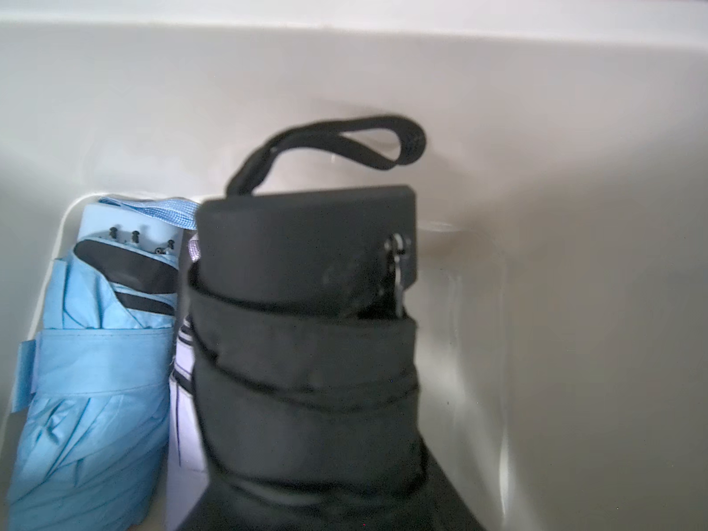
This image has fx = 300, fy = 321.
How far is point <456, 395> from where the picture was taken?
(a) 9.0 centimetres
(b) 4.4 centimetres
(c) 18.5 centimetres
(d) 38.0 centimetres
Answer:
(c) 18.5 centimetres
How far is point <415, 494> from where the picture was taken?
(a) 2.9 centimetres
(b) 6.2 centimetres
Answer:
(b) 6.2 centimetres
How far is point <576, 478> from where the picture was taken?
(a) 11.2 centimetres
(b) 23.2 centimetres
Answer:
(a) 11.2 centimetres
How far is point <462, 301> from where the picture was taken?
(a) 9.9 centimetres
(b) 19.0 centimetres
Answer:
(b) 19.0 centimetres
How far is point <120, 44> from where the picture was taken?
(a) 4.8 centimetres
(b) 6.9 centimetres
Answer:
(b) 6.9 centimetres
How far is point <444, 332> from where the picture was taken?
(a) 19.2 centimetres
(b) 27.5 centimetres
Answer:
(a) 19.2 centimetres
